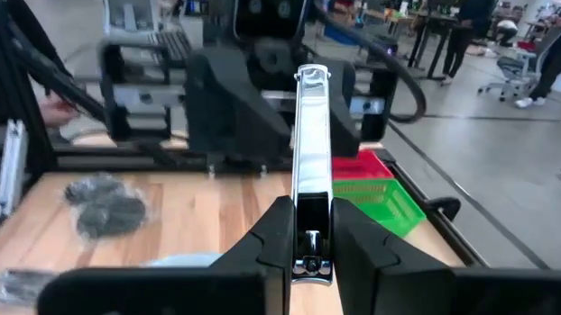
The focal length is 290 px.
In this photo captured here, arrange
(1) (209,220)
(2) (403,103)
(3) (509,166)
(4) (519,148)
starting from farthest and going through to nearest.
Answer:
(2) (403,103) → (4) (519,148) → (3) (509,166) → (1) (209,220)

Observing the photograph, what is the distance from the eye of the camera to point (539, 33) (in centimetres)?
428.1

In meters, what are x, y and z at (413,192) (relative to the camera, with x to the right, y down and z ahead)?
(0.283, 0.074, 0.617)

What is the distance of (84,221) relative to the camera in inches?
18.20

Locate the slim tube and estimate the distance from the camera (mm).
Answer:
(309, 130), 114 mm

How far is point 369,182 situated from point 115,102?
490 millimetres

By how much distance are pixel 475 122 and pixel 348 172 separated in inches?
146.84

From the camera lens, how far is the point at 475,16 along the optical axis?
162.51 inches

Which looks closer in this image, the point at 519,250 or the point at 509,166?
the point at 519,250

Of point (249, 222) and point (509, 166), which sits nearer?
point (249, 222)

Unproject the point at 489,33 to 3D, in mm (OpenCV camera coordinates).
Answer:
(3461, -2055, 4764)

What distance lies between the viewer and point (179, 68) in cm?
17.1

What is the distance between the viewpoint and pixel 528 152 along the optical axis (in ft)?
9.908

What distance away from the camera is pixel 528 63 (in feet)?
13.606

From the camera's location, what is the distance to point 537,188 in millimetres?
2437

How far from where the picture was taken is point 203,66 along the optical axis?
0.498 feet

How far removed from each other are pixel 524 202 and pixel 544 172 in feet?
2.474

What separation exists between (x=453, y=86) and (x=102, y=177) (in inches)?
218.23
